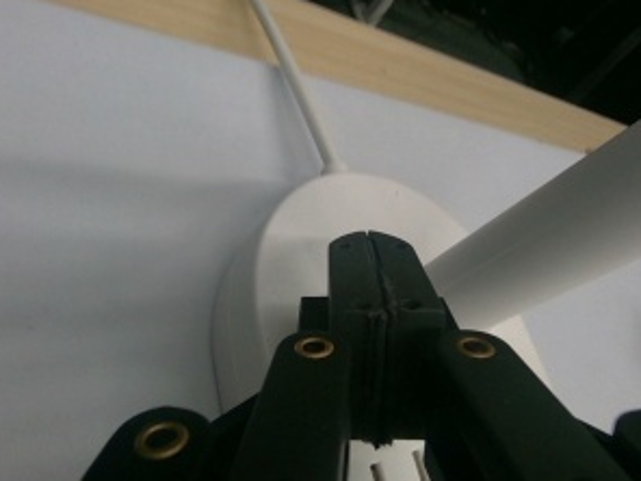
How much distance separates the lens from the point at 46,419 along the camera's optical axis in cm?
10.3

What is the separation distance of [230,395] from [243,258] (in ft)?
0.114

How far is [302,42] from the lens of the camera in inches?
10.57

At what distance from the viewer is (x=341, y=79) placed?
27.1cm

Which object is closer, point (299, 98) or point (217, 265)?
point (217, 265)

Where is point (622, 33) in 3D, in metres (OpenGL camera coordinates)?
(0.842, 0.577, -1.299)

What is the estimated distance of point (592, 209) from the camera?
0.085 meters

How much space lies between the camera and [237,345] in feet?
0.376

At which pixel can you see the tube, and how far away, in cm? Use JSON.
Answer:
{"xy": [622, 204], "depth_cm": 8.2}

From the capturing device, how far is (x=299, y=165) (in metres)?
0.183

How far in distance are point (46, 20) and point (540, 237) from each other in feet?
0.536

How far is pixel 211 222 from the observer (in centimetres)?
15.0

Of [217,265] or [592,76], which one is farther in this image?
[592,76]

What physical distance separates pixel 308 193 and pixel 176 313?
4.9cm

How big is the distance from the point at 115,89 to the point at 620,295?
283mm

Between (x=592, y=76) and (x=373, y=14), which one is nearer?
(x=592, y=76)

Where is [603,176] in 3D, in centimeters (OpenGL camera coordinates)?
(5.1, 1.1, -8.3)

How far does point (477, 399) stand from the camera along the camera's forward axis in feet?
0.195
